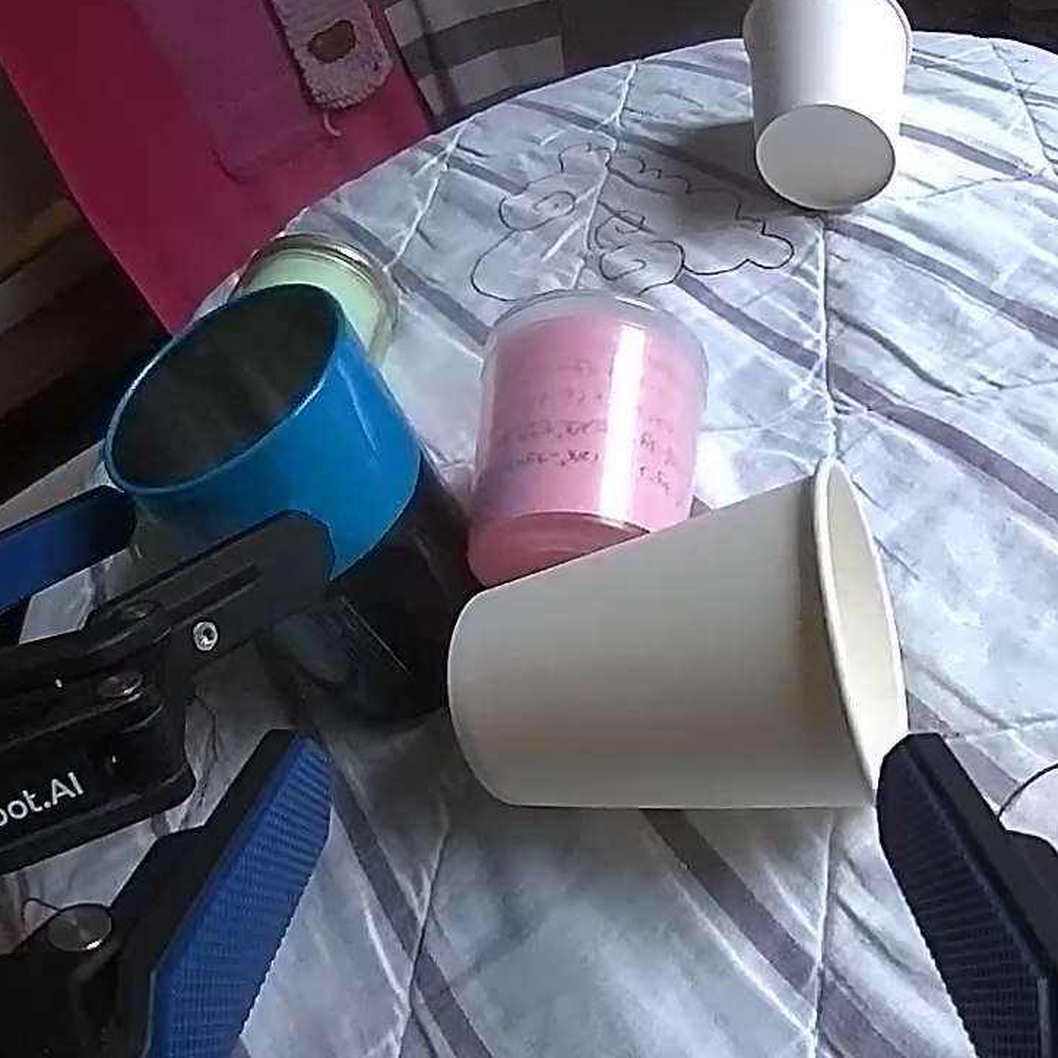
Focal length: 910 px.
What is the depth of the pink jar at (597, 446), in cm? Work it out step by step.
Actual size ≈ 5.9 cm
Opposite edges: (478, 432), (695, 459)
Apparent size = √((695 - 478)² + (459 - 432)²) = 219 px
Distance from the camera = focal length · actual size / apparent size = 910 · 5.9 / 219 = 24.5 cm
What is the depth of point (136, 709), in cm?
11.7
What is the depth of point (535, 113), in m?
0.48
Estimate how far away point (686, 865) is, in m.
0.20
